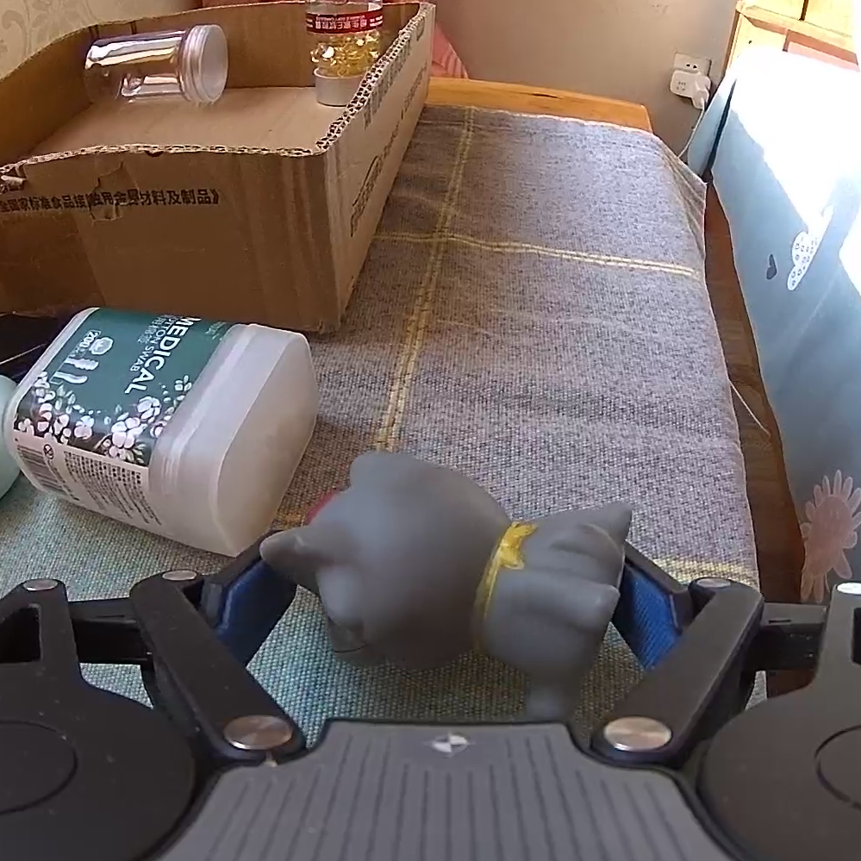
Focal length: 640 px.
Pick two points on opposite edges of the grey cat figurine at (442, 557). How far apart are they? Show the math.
Physical size ≈ 4.0 cm
Edges: (417, 668), (461, 475)
Size in pixels = √((461 - 417)² + (668 - 475)²) = 198 px
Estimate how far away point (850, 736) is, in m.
0.05
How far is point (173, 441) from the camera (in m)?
0.15
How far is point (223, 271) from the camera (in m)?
0.21
